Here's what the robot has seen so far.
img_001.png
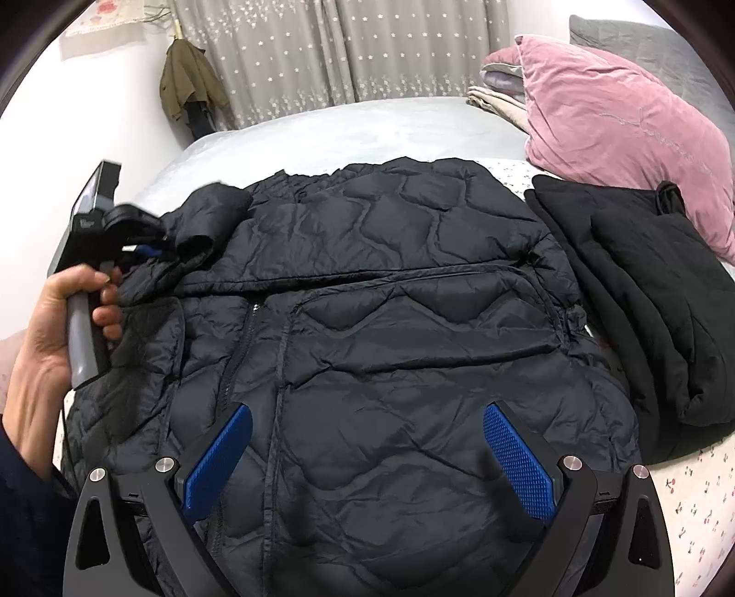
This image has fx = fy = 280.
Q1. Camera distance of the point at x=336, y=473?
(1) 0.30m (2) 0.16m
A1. (2) 0.16m

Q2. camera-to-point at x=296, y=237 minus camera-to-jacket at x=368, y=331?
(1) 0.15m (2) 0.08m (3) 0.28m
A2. (2) 0.08m

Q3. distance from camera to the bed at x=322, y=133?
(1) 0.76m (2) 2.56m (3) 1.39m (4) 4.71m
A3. (1) 0.76m

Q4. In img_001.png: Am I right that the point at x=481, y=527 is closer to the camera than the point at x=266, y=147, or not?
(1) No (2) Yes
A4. (2) Yes

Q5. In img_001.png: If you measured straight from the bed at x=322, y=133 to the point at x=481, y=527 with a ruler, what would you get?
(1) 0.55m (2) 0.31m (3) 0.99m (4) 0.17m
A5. (3) 0.99m

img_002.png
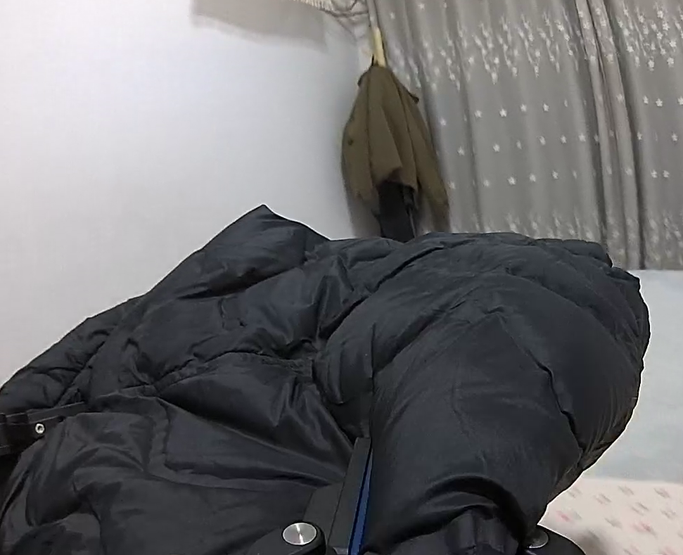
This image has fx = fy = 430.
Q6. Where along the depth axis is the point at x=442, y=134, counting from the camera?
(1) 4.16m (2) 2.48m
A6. (2) 2.48m

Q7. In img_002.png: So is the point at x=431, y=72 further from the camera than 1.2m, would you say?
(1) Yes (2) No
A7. (1) Yes

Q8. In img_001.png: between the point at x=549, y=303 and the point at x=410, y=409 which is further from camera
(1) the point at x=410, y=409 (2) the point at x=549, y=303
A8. (2) the point at x=549, y=303

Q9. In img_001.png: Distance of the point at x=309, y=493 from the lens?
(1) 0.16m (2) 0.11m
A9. (1) 0.16m

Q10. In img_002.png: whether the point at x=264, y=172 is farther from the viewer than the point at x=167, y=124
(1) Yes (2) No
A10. (1) Yes

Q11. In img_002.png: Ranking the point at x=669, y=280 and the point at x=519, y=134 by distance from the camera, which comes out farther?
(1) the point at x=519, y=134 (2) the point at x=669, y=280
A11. (1) the point at x=519, y=134

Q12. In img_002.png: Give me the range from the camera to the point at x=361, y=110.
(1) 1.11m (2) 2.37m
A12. (2) 2.37m

